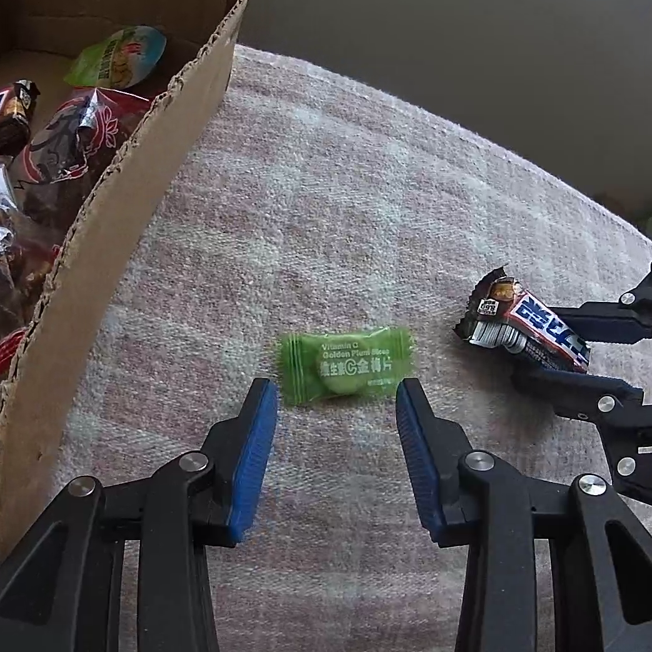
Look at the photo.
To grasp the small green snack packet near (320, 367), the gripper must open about 2.2 centimetres.
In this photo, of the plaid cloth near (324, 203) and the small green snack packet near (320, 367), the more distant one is the plaid cloth.
